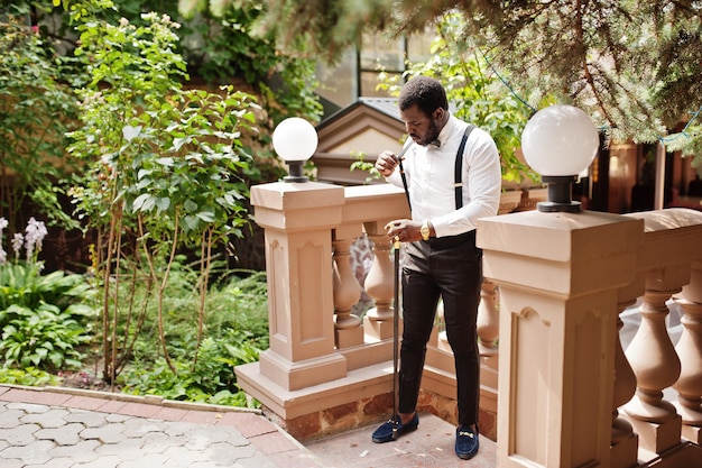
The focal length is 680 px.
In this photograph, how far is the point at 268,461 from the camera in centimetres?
338

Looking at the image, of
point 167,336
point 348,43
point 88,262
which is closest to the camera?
point 348,43

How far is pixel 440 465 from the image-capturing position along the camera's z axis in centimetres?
354

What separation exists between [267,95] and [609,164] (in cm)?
613

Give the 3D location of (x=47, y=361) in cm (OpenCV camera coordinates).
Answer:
(-233, 98, 525)

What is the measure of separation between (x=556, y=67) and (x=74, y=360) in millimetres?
4158

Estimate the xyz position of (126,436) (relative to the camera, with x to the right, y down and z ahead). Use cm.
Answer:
(-121, 109, 368)

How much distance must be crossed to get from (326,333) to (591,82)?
6.43ft

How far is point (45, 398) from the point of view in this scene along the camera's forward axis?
420 cm

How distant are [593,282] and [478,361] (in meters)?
1.38

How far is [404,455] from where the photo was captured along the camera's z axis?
12.0 ft

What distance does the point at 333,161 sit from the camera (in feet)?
32.3

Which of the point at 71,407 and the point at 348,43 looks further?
the point at 71,407

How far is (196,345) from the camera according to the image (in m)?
5.20

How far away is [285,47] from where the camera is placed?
1856mm

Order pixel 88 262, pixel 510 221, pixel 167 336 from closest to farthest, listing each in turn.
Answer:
1. pixel 510 221
2. pixel 167 336
3. pixel 88 262

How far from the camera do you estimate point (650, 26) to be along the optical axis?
9.84 ft

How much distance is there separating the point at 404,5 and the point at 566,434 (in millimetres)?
1625

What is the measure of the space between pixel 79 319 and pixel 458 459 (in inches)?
155

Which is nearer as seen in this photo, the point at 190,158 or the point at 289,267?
the point at 289,267

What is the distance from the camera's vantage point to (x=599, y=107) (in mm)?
3305

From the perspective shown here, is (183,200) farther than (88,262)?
No

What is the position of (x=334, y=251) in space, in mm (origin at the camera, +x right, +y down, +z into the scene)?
(-98, 108, 4129)
